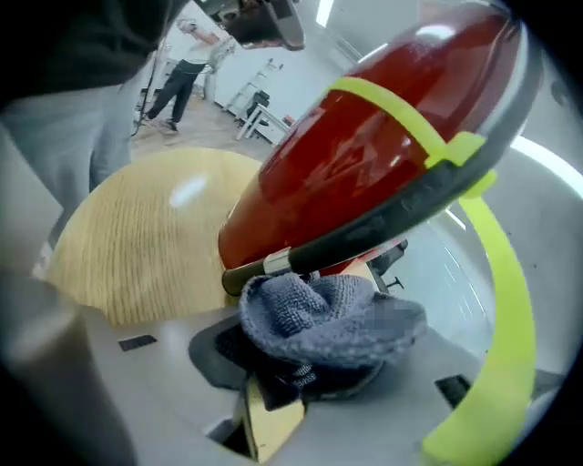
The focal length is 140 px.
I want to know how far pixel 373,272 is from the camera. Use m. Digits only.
1.61
